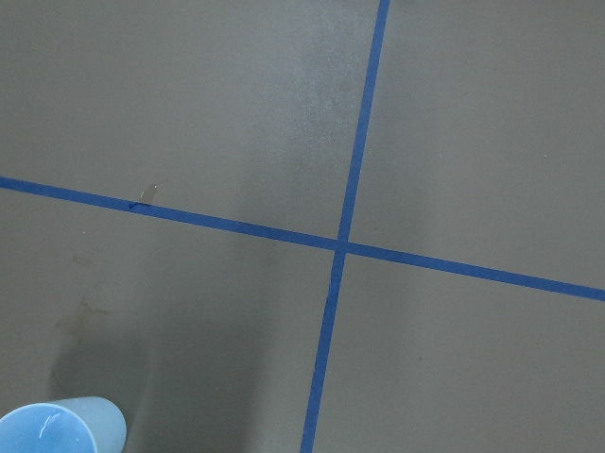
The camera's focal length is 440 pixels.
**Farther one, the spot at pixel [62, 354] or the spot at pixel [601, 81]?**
Of the spot at pixel [62, 354] and the spot at pixel [601, 81], the one with the larger depth is the spot at pixel [601, 81].

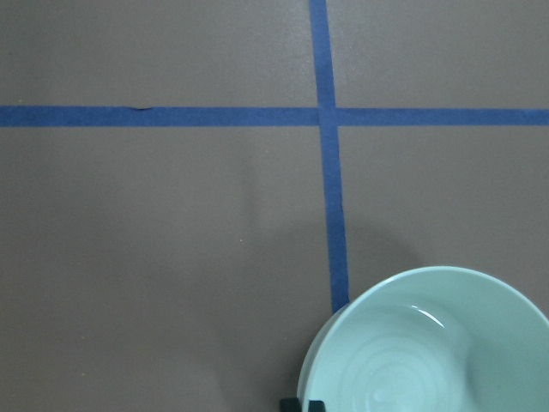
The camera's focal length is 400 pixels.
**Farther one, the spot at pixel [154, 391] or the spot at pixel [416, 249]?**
Of the spot at pixel [154, 391] and the spot at pixel [416, 249], the one with the larger depth is the spot at pixel [416, 249].

